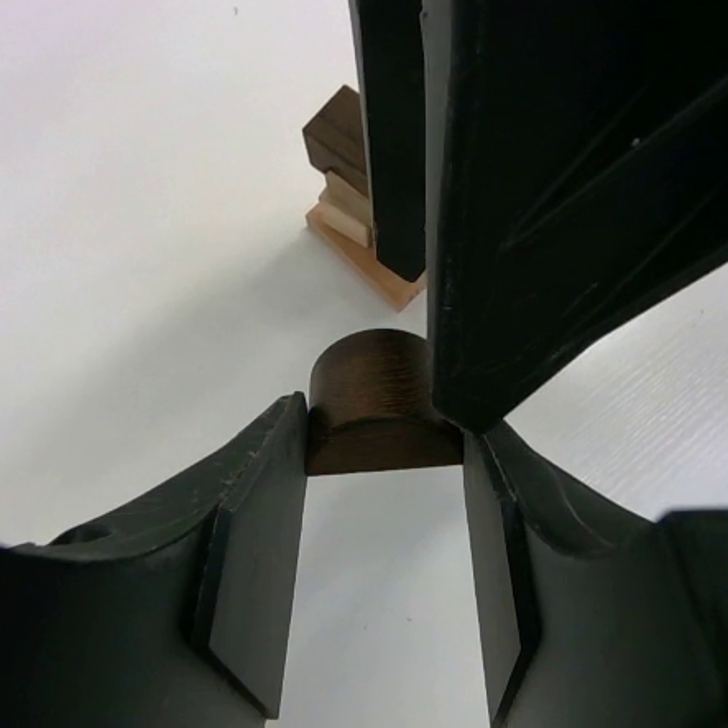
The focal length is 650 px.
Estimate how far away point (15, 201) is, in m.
0.368
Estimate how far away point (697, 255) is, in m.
0.095
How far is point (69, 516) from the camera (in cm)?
32.2
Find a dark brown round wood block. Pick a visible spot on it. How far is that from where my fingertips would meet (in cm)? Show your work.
Where the fingertips would meet: at (384, 414), depth ~ 14.9 cm
Dark brown round wood block: at (372, 416), depth ~ 13.0 cm
Ahead = object depth - fingertip depth = 13.0 - 14.9 = -1.9 cm
Right of the fingertips ~ -0.2 cm
Down from the fingertips ~ -0.2 cm
Distance = sqrt(ahead**2 + right**2 + down**2) = sqrt((-1.9)**2 + (-0.2)**2 + (-0.2)**2) = 1.9 cm
